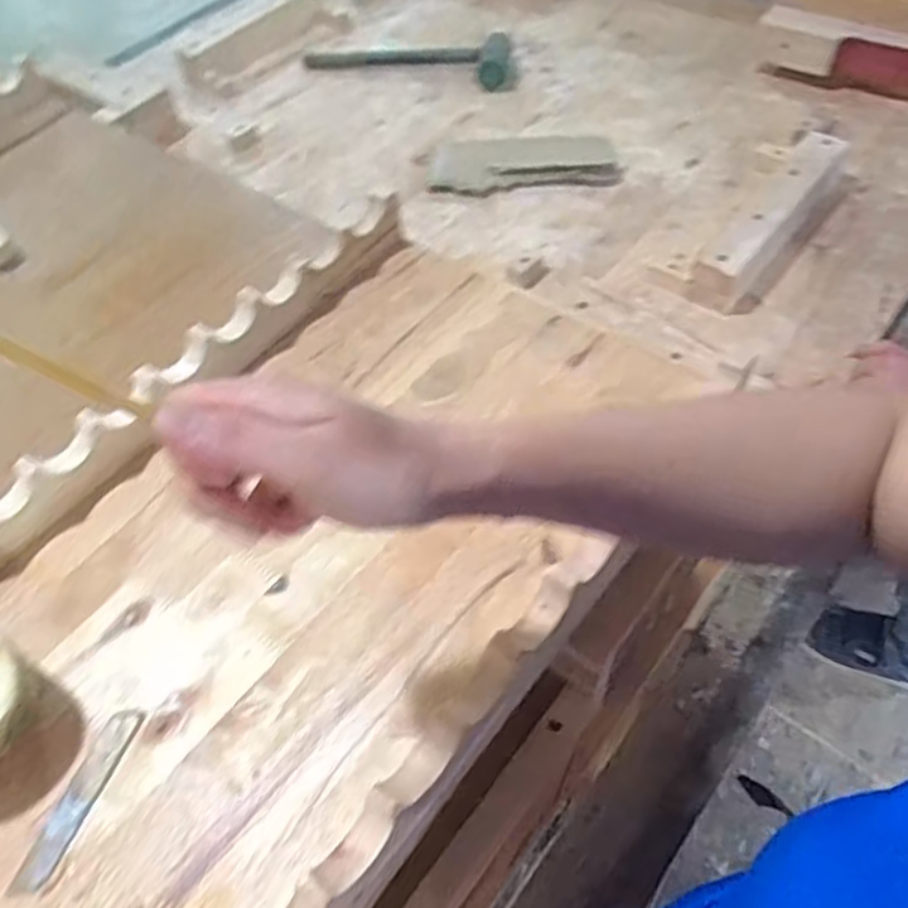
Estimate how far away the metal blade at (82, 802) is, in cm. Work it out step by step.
Opposite edges: (131, 710), (19, 895)
True size parallel to the image plane ≈ 12.2 cm
Size in pixels = √((131 − 19)² + (895 − 710)²) = 216 px
Focal length ≈ 770 px
Depth = focal length × true size / size in pixels = 770 × 12.2 / 216 = 43.5 cm
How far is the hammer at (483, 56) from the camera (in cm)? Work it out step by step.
Opposite edges: (305, 67), (512, 45)
True size parallel to the image plane ≈ 30.3 cm
Size in pixels = √((512 − 305)² + (67 − 45)²) = 208 px
Depth = focal length × true size / size in pixels = 770 × 30.3 / 208 = 112.2 cm
